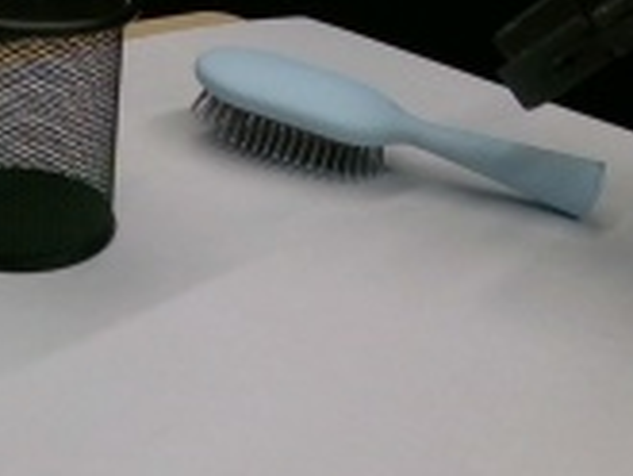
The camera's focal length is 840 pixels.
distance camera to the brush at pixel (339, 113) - 0.443 m
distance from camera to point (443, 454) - 0.278 m
